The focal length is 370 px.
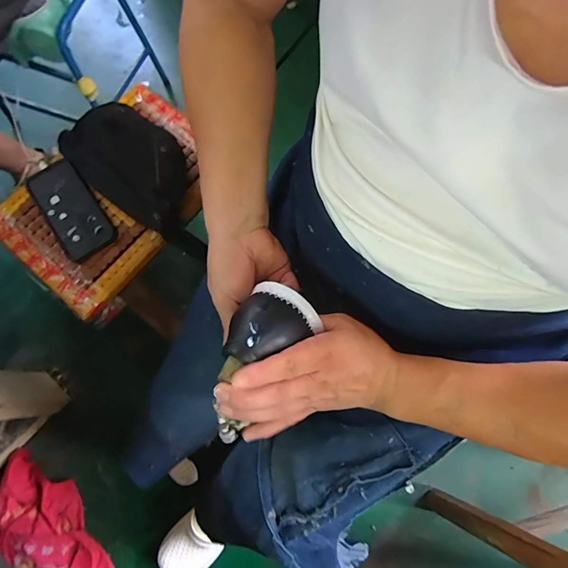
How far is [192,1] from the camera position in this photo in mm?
323

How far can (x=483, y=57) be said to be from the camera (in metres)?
0.191

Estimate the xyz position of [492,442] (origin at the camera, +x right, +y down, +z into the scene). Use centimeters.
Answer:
(17.7, 13.5, 31.6)

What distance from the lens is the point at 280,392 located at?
0.973 ft

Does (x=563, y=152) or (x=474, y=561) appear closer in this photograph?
(x=563, y=152)

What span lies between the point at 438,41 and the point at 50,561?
3.788 feet

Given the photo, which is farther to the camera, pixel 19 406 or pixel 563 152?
pixel 19 406

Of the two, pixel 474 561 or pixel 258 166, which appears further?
pixel 474 561

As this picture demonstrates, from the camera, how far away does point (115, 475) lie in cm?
91.5

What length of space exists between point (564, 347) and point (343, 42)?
342 mm

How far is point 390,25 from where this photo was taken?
20.5cm

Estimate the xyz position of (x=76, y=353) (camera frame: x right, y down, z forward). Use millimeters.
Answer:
(-564, 188, 1008)

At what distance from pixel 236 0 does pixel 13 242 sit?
19.46 inches

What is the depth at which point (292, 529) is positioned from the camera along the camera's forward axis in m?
0.414

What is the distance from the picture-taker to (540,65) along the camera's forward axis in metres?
0.182

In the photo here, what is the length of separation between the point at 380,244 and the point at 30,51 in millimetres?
1094

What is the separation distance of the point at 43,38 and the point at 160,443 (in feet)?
3.394

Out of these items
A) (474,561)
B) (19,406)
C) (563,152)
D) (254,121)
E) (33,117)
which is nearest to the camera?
(563,152)

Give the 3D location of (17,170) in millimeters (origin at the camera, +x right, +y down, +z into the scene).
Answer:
(-694, -294, 968)

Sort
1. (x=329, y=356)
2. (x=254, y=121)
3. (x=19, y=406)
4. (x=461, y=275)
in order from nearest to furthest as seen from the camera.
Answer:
(x=461, y=275) < (x=329, y=356) < (x=254, y=121) < (x=19, y=406)

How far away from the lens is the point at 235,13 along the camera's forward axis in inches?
12.45

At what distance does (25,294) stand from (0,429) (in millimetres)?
398

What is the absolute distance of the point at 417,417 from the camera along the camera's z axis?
32.8cm
